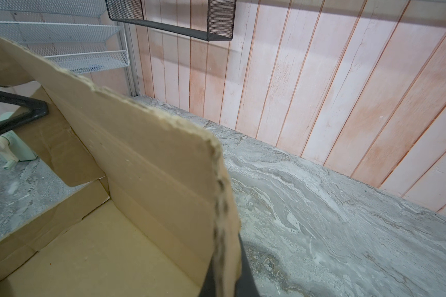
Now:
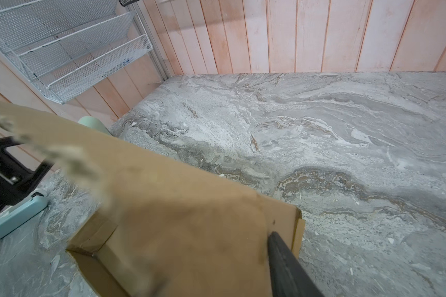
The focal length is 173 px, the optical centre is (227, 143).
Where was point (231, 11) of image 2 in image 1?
[215, 68]
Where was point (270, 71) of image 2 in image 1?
[236, 129]
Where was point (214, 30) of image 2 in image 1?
[196, 75]
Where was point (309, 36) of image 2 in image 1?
[273, 115]
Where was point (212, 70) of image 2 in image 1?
[184, 106]
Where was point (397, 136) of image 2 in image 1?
[319, 229]
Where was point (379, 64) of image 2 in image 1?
[317, 158]
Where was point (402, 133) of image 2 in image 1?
[323, 227]
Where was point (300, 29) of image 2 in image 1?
[267, 108]
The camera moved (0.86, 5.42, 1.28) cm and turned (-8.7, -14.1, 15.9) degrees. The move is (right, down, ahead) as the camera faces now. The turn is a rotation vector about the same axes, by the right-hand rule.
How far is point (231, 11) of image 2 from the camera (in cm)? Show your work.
Match in image 1: (215, 68)
Lens distortion: small, but non-square pixels can throw off triangulation
Depth by eye ≈ 49.4 cm
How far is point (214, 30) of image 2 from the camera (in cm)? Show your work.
Match in image 1: (196, 75)
Lens distortion: small, but non-square pixels can throw off triangulation
Depth by eye ≈ 55.4 cm
